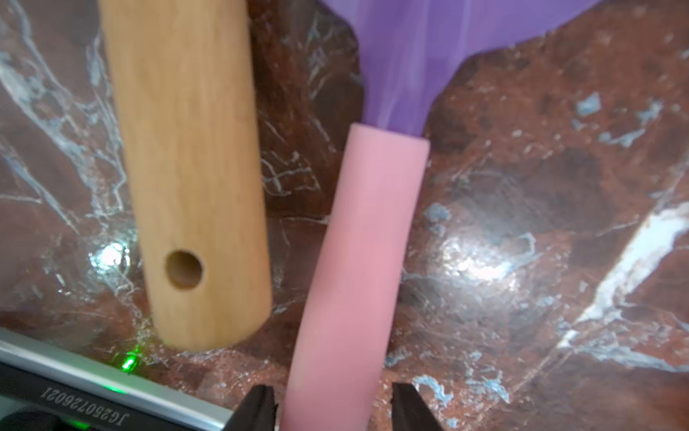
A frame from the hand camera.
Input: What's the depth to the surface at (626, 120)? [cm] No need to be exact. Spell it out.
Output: seven centimetres
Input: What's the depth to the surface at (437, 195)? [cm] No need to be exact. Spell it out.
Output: eight centimetres
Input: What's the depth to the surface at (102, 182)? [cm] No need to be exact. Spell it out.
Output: eight centimetres
